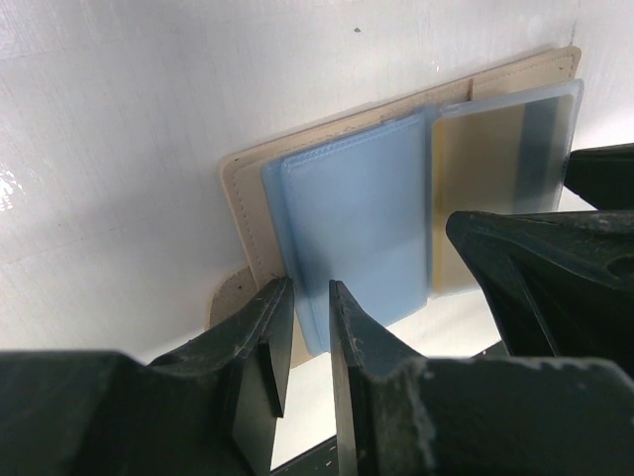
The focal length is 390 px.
Give the depth of the surface at column 415, row 252 relative to the camera.
a. 281 mm b. 171 mm

b

Based on this photo, what's the distance between the surface at column 536, row 310 and the surface at column 132, row 166?
a. 126 mm b. 76 mm c. 46 mm d. 209 mm

a

Quick one: how much further out is the surface at column 521, row 110 than the surface at column 536, row 267?
a. 19 mm b. 40 mm

b

Would you say the surface at column 176, row 364 or the surface at column 340, row 99 is farther from the camera?
a. the surface at column 340, row 99 b. the surface at column 176, row 364

a

Q: distance between the surface at column 415, row 252 and the surface at column 176, row 364?
a. 72 mm b. 124 mm

b

Tell me the distance from the viewpoint to the surface at column 132, row 166.
a. 109 mm b. 230 mm

a

Give me the range from the camera to the surface at column 536, row 310.
a. 14 mm b. 117 mm c. 58 mm d. 29 mm

b

What's the spatial distance between the surface at column 340, row 99 and the surface at column 521, row 110?
a. 164 mm b. 77 mm c. 36 mm d. 348 mm

b

